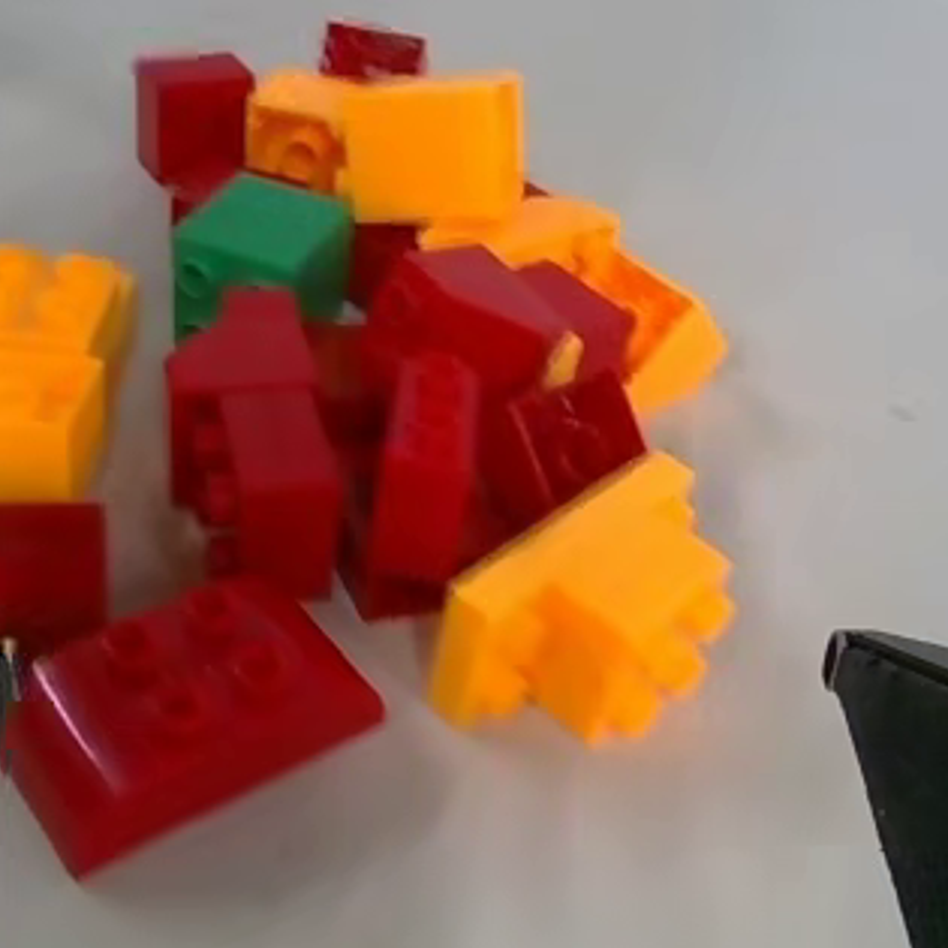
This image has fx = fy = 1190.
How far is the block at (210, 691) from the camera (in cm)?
19.6
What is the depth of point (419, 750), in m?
0.213
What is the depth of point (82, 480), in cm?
22.2
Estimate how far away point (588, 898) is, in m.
0.196
